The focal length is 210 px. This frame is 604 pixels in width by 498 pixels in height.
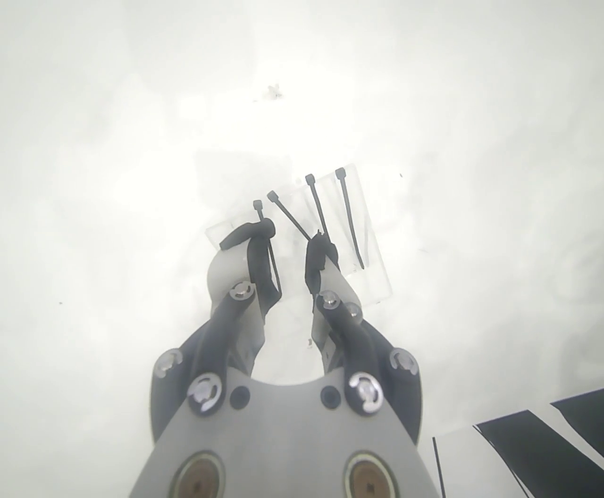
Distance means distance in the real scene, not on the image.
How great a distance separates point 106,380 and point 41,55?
26.4 cm

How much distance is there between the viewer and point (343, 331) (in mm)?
75

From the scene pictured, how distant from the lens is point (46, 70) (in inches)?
5.09

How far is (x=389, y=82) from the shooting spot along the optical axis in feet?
0.462

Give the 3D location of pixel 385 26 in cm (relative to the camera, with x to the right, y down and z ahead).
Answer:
(5.9, -13.8, 13.1)

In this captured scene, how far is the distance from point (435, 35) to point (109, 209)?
0.253 m

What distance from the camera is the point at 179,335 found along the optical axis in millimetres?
197

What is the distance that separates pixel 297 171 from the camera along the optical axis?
15.6 cm

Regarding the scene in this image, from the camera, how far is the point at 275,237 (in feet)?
0.563

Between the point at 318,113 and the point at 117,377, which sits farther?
the point at 117,377

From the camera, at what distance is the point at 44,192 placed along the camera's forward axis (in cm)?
15.1

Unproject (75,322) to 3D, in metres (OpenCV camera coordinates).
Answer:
(-0.190, 0.067, 0.186)

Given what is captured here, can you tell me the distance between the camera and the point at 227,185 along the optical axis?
157 mm

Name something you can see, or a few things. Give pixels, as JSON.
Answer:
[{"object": "clear tray", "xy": [373, 278]}]

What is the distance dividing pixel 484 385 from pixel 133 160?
412mm

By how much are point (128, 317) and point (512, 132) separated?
0.343m

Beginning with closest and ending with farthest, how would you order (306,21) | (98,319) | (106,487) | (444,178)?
(306,21)
(444,178)
(98,319)
(106,487)

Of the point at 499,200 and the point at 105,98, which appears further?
the point at 499,200
